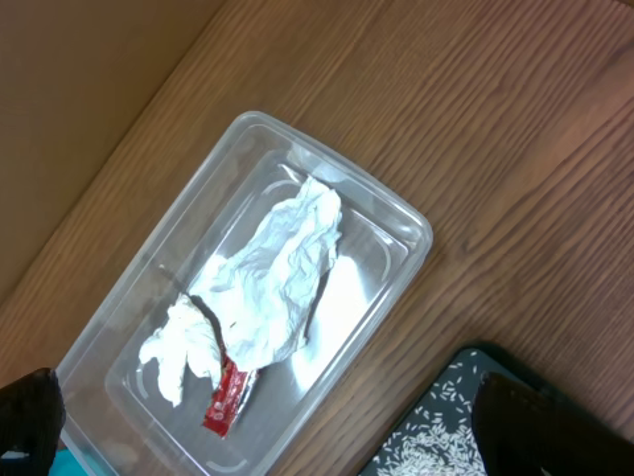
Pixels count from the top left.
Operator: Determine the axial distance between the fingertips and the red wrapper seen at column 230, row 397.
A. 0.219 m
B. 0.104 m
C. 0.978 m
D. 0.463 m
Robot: A.
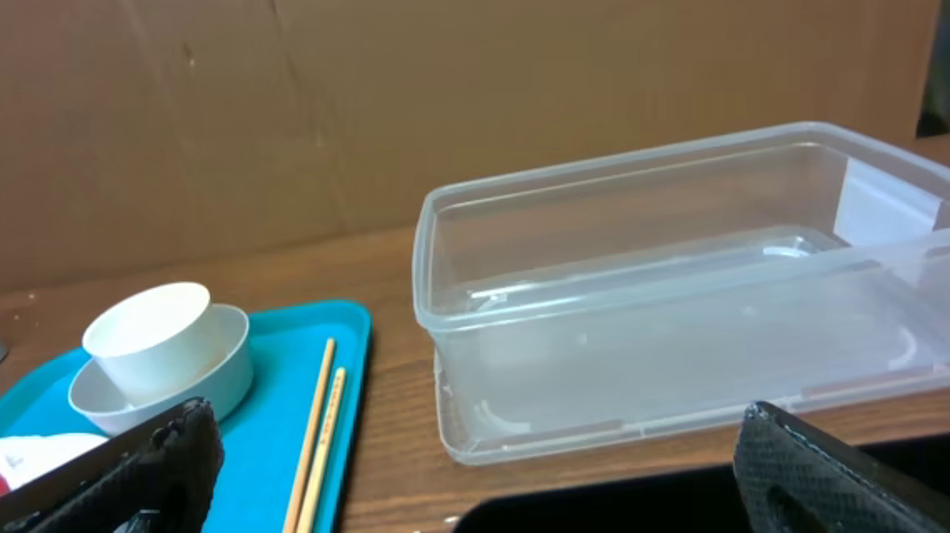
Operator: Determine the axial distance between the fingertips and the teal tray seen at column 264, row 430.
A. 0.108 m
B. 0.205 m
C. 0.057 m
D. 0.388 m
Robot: B.
